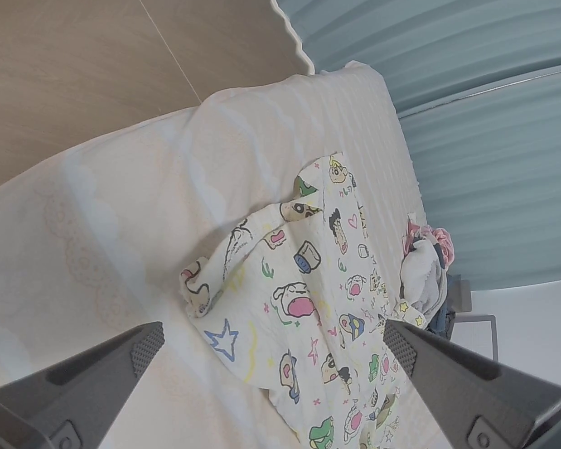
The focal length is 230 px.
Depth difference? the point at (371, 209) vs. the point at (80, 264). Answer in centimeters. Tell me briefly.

About 36.2 cm.

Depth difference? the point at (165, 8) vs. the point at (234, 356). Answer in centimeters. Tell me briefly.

About 43.8 cm.

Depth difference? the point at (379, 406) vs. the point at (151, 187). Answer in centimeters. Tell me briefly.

About 22.5 cm.

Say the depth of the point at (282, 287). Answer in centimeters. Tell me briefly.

About 19.6 cm from the camera.

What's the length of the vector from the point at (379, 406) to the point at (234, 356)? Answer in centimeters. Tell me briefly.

About 40.7 cm apart.

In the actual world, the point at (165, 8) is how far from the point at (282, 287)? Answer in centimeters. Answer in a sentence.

They're about 97.2 cm apart.

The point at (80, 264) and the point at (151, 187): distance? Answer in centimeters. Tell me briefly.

Somewhere around 6.3 cm.

